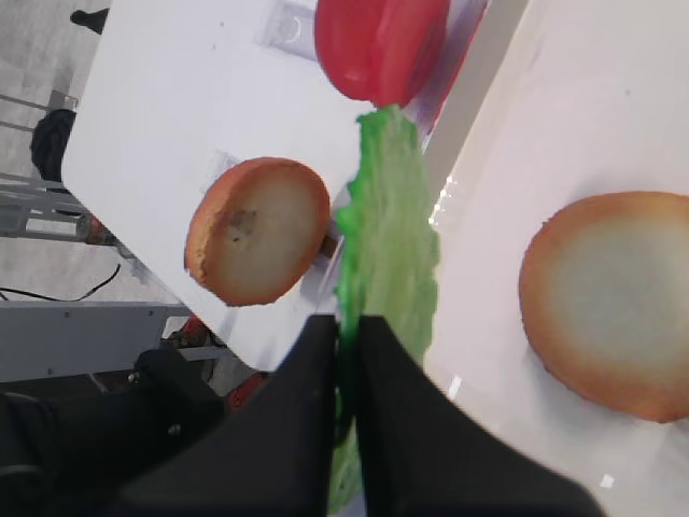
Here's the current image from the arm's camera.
- Which of pixel 339,31 and pixel 170,391 is the camera farther from? Reply in plain English.
- Pixel 170,391, by depth.
- Depth of pixel 99,57 from the viewer? Reply in plain English.
- About 581 millimeters from the camera.
- Tell me which of pixel 626,390 and pixel 225,380 sits nearer to the lens. Reply in plain English.
- Pixel 626,390 is nearer the lens.
- I'm trying to tell which is farther from the camera, pixel 374,147 or pixel 629,423. Reply in plain English.
- The more distant is pixel 629,423.
- How distant is pixel 339,31 from pixel 99,57? Reply in plain English.
- Roughly 426 millimeters.
